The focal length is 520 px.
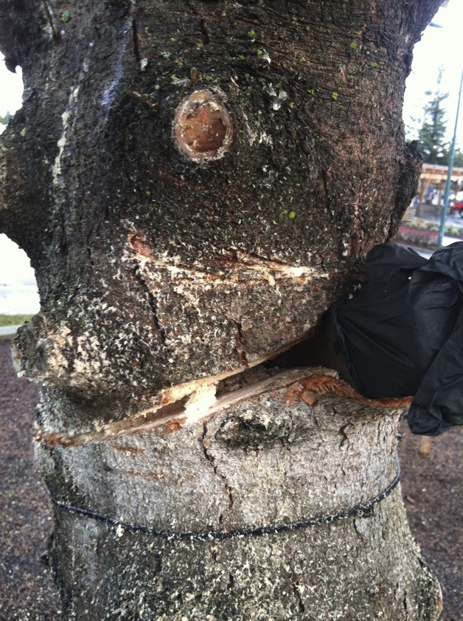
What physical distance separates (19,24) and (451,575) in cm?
333

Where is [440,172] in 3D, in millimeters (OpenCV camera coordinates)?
(6807, -4490, 17062)

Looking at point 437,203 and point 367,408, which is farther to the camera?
point 437,203

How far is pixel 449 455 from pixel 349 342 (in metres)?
3.64

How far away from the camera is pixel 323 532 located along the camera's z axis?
4.11 feet

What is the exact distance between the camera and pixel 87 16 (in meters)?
1.22

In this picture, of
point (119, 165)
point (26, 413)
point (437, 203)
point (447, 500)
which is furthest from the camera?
point (437, 203)

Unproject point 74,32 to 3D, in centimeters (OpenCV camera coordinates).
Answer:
(-37, -66, 125)

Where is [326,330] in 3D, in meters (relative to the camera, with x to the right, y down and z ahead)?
(0.24, 0.05, 1.32)

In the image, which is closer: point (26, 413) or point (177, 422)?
point (177, 422)

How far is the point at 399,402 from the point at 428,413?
21cm

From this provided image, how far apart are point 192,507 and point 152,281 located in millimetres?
530

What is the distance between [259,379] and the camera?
1360 mm

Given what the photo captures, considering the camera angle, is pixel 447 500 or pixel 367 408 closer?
pixel 367 408

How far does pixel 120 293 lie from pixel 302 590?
79 cm

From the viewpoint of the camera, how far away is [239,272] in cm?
116

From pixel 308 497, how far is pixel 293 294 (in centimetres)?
49

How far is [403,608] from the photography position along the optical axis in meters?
1.34

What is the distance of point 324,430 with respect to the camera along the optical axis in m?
1.26

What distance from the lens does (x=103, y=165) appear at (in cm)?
114

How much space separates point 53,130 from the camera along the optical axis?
1236 millimetres

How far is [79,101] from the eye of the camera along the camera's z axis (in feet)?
3.91

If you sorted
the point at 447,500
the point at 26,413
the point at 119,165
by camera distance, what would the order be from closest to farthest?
the point at 119,165 < the point at 447,500 < the point at 26,413
